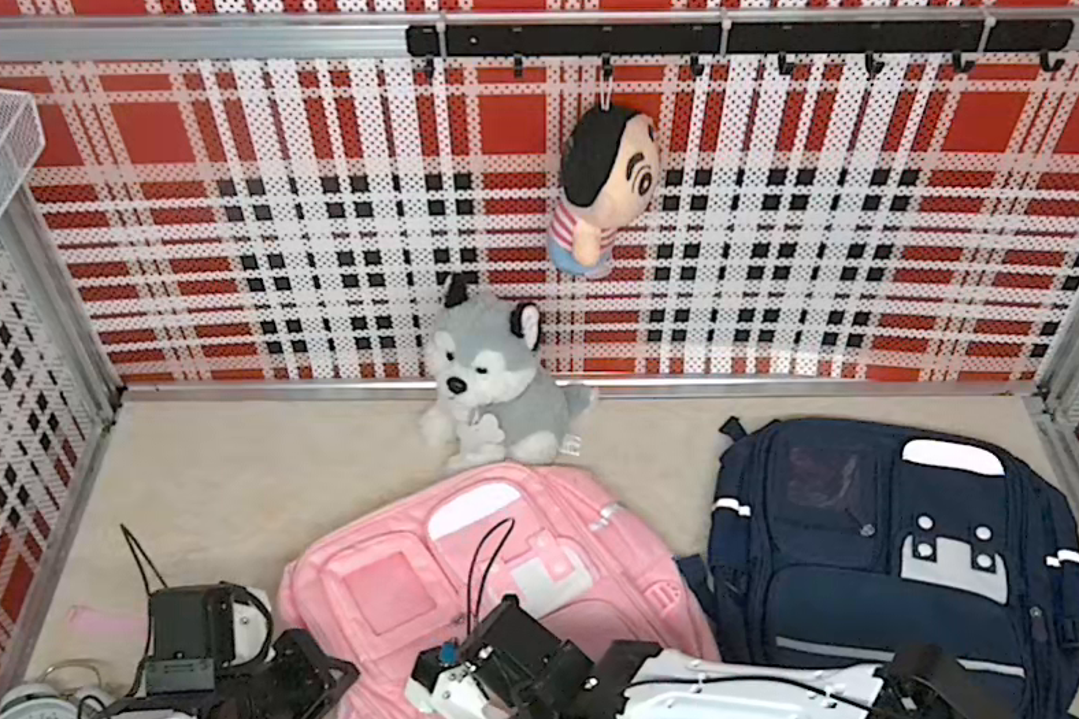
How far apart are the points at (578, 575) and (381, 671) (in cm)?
21.7
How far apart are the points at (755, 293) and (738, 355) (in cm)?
10.2
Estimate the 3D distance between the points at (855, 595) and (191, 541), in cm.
70.5
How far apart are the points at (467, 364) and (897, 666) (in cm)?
59.1
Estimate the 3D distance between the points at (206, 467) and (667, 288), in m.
0.583
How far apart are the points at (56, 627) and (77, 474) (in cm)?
25.7
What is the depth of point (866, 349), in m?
1.263
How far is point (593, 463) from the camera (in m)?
1.158
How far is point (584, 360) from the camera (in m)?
1.285
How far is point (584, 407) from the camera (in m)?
1.175
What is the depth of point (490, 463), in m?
1.093
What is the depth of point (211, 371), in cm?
128.1
